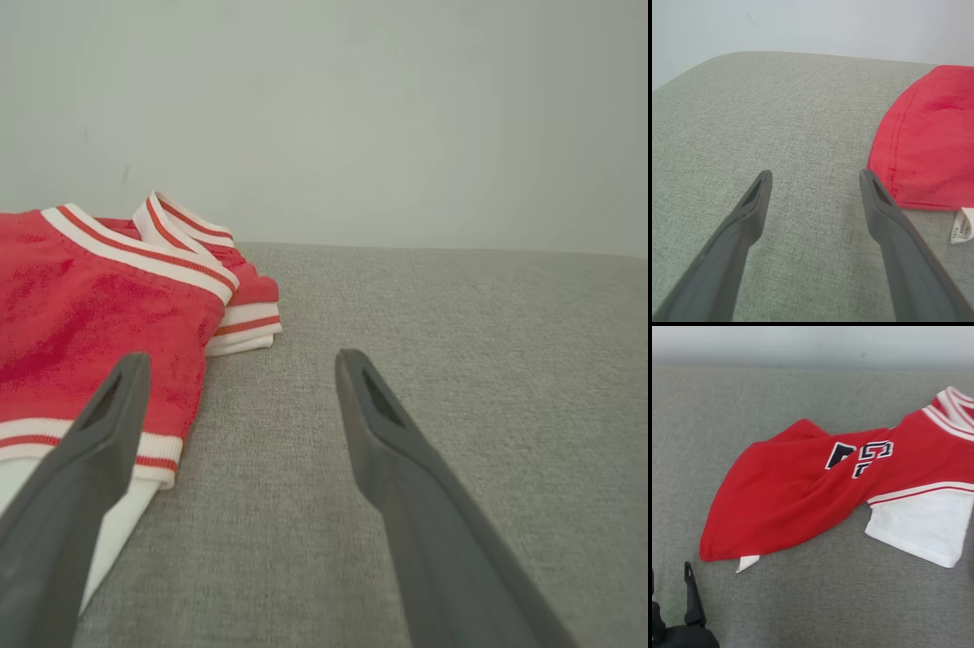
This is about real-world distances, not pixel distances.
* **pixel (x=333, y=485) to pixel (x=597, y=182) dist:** 18.1 in.
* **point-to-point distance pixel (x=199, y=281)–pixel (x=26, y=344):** 2.7 in.
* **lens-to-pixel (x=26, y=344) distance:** 6.1 in.
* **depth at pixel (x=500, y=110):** 17.7 in.
